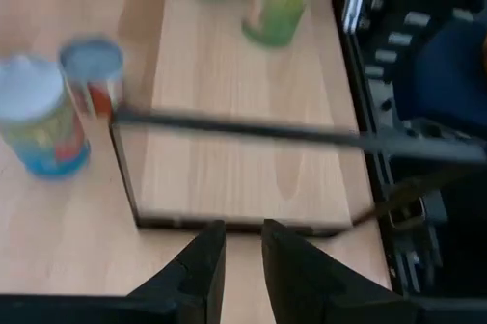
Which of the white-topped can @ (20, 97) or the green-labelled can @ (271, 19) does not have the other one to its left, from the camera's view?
the white-topped can

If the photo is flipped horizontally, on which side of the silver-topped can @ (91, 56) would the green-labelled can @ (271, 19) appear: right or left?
left

